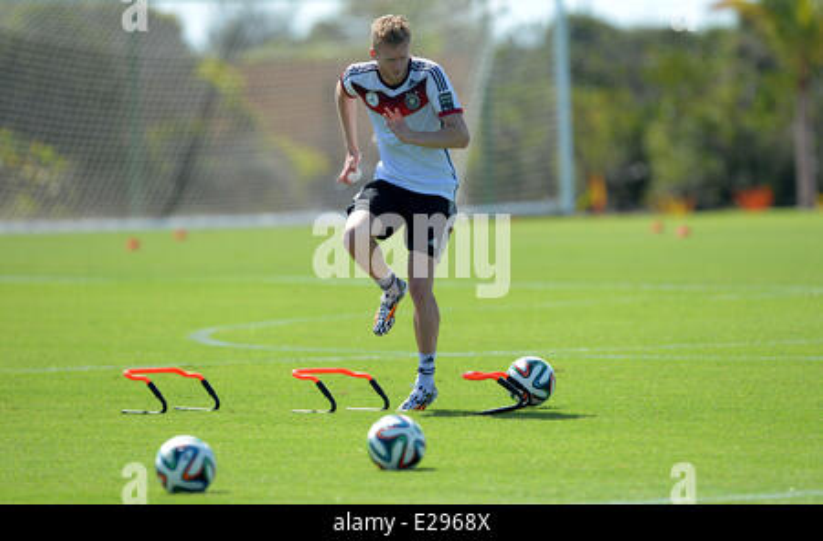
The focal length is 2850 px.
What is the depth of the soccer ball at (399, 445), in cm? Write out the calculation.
Edge pixels: (366, 442), (426, 442)
True size ≈ 29.3 cm
Size in pixels = 426 − 366 = 60 px
Distance from the camera = focal length × true size ÷ size in pixels = 2850 × 29.3 ÷ 60 = 1391.8 cm
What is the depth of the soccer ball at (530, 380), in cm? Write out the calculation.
Edge pixels: (518, 357), (549, 398)
True size ≈ 32.0 cm
Size in pixels = √((549 − 518)² + (398 − 357)²) = 51 px
Distance from the camera = focal length × true size ÷ size in pixels = 2850 × 32.0 ÷ 51 = 1788.2 cm
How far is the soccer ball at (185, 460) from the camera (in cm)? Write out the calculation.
Edge pixels: (154, 464), (216, 464)
True size ≈ 28.4 cm
Size in pixels = 216 − 154 = 62 px
Distance from the camera = focal length × true size ÷ size in pixels = 2850 × 28.4 ÷ 62 = 1305.5 cm
